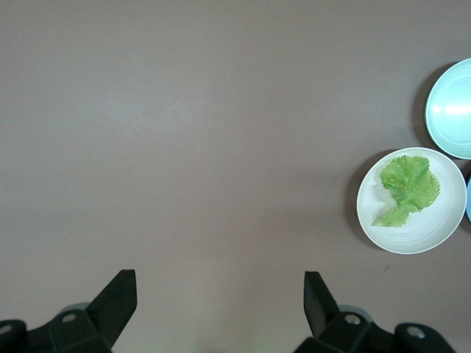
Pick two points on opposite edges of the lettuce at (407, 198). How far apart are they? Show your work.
True span ≈ 13.6 cm
Edge pixels: (405, 222), (412, 157)
Span in the image = √((412 − 405)² + (222 − 157)²) = 65 px
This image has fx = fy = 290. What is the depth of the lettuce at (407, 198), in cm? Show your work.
Distance = focal length × true span ÷ span in the image = 290 × 13.6 ÷ 65 = 60.7 cm
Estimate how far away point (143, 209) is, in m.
0.614
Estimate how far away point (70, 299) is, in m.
0.645
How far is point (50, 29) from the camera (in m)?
0.564
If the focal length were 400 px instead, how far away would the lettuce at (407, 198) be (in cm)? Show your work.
Distance = focal length × true span ÷ span in the image = 400 × 13.6 ÷ 65 = 83.7 cm
